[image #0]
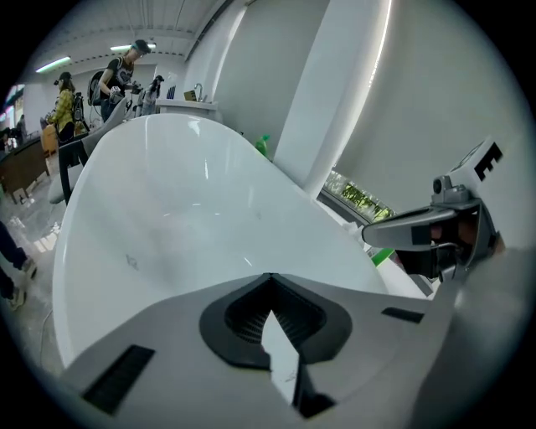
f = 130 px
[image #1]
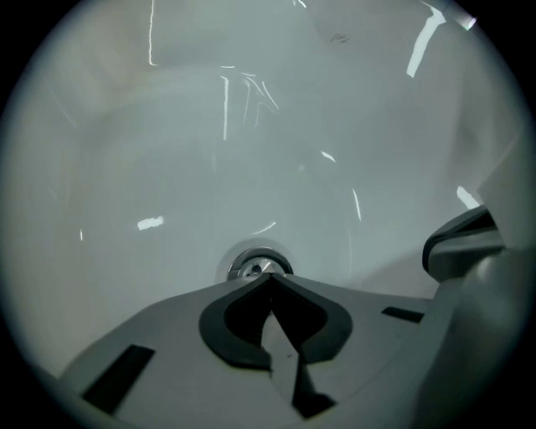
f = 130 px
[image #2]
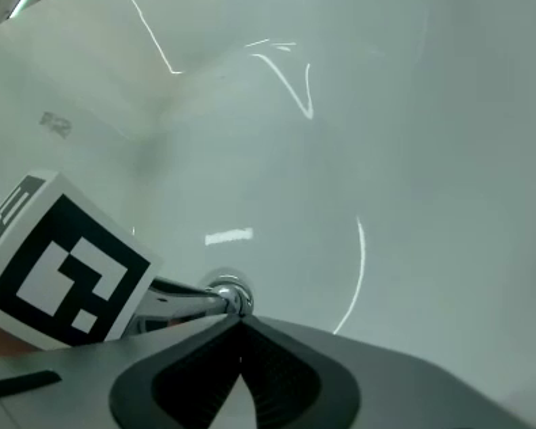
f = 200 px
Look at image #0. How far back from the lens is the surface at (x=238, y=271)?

0.539 m.

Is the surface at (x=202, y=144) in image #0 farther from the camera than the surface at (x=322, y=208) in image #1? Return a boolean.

True

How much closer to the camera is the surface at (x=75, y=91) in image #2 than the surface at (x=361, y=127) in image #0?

0.108 m.

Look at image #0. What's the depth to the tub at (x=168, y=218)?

0.616 m.

